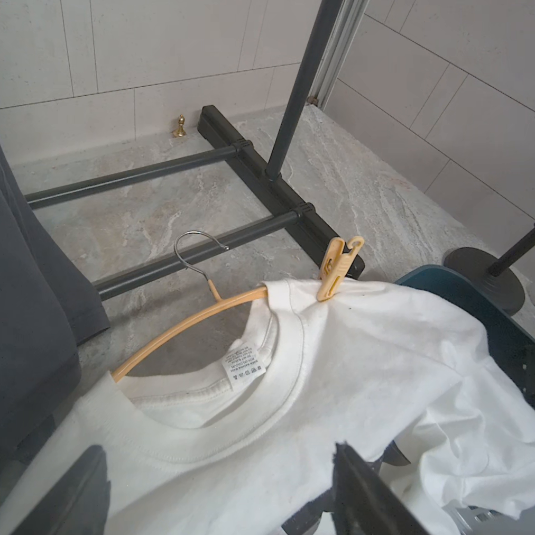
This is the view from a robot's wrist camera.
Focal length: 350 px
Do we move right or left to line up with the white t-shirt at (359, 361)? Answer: right
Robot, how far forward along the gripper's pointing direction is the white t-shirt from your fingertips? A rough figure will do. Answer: 151mm
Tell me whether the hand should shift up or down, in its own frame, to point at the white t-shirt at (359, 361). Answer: down
